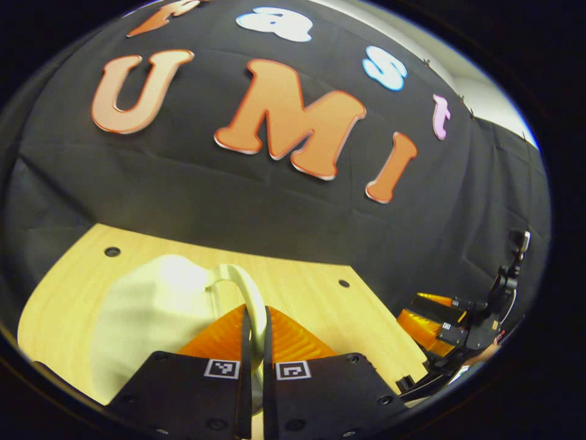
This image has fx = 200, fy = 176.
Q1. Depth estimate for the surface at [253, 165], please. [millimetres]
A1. 588 mm

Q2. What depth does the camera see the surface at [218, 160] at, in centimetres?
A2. 54.6 cm

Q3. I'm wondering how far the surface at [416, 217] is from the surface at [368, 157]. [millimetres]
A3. 461 mm

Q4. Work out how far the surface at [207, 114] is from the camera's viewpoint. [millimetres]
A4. 452 mm

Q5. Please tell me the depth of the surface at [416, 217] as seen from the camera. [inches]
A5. 33.5 in

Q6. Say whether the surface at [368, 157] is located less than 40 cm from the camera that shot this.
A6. no

